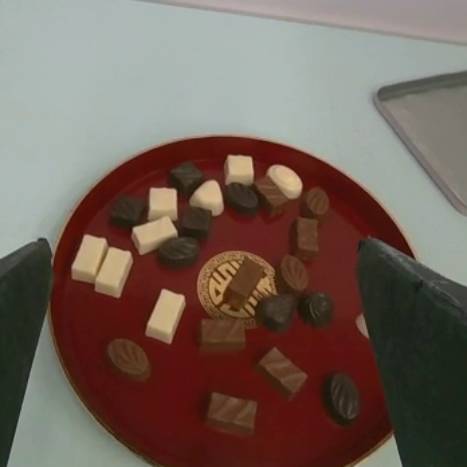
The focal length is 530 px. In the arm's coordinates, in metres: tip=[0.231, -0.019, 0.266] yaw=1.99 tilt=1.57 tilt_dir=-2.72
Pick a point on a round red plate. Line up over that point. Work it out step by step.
Round red plate: at (164, 415)
Spot straight below the gripper: (168, 456)
Offset right in the image ≈ -0.004 m
Offset up in the image ≈ 0.029 m
Image right, in the arm's axes = (cos(yaw), sin(yaw)) = (cos(1.99), sin(1.99)) = (-0.407, 0.913)
Image up, in the arm's axes = (-sin(yaw), cos(yaw)) = (-0.913, -0.407)
Move = offset right × image right + offset up × image up = -0.004 × (-0.407, 0.913) + 0.029 × (-0.913, -0.407) = (-0.025, -0.015) m
Goal = tip + move = (0.231, -0.019) + (-0.025, -0.015) = (0.206, -0.034) m
Length of the move = √((-0.025)² + (-0.015)²) = 0.029 m
Lined up to begin with (within 0.02 m)? 0.029 ≥ 0.02, so no
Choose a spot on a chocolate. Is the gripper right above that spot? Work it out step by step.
Chocolate: at (224, 333)
Spot straight below the gripper: (168, 456)
Offset right in the image ≈ 0.038 m
Offset up in the image ≈ 0.084 m
Image right, in the arm's axes = (cos(yaw), sin(yaw)) = (cos(1.99), sin(1.99)) = (-0.407, 0.913)
Image up, in the arm's axes = (-sin(yaw), cos(yaw)) = (-0.913, -0.407)
Move = offset right × image right + offset up × image up = 0.038 × (-0.407, 0.913) + 0.084 × (-0.913, -0.407) = (-0.092, 0.001) m
Goal = tip + move = (0.231, -0.019) + (-0.092, 0.001) = (0.139, -0.018) m
Length of the move = √((-0.092)² + 0.001²) = 0.092 m
Lined up (within 0.02 m)? 0.092 ≥ 0.02, so no
